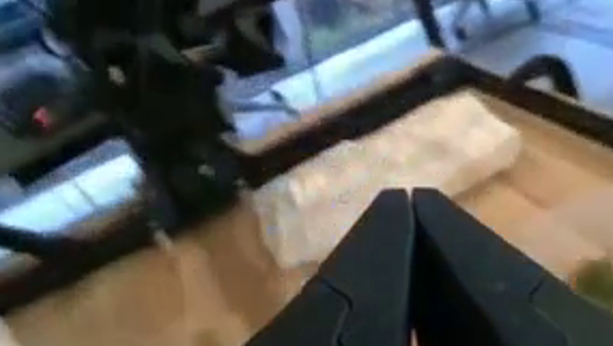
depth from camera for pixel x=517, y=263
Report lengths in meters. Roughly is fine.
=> 0.08
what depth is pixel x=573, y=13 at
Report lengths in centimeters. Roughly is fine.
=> 352
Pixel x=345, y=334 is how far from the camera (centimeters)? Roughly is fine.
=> 6
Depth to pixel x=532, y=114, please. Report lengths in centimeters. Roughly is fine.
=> 76
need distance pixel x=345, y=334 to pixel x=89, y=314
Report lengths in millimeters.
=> 755
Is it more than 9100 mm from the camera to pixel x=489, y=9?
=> Nope.
